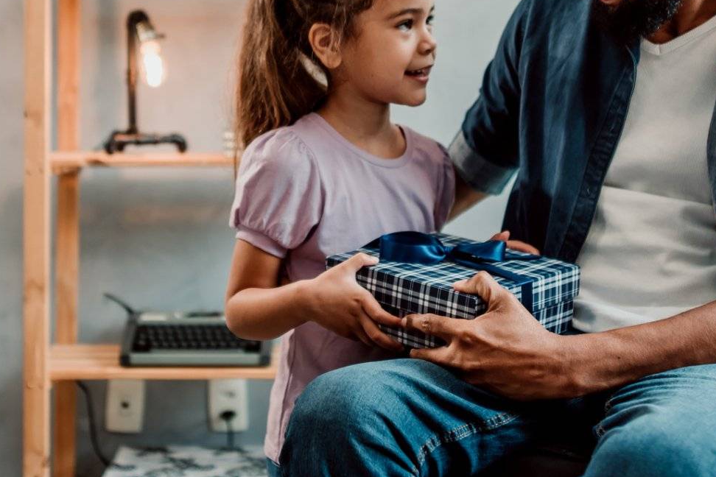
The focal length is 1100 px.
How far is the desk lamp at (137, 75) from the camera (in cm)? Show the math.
Opposite edges: (140, 9), (143, 147)
True size ≈ 29.1 cm
Apparent size = sqrt((143 - 140)^2 + (147 - 9)^2) = 138 px
Distance = focal length * true size / apparent size = 1100 * 29.1 / 138 = 232.0 cm
